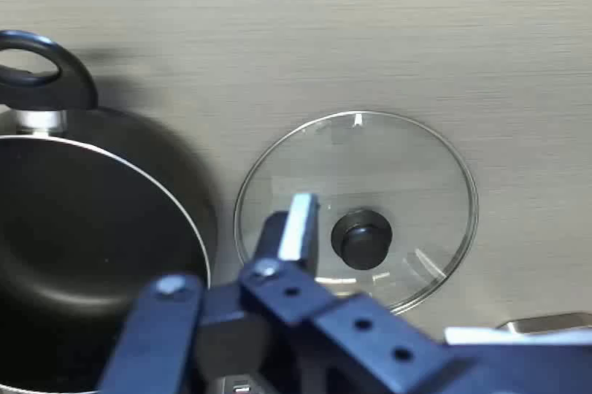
> To pick up the black knob, how wide is it across?
2.2 inches
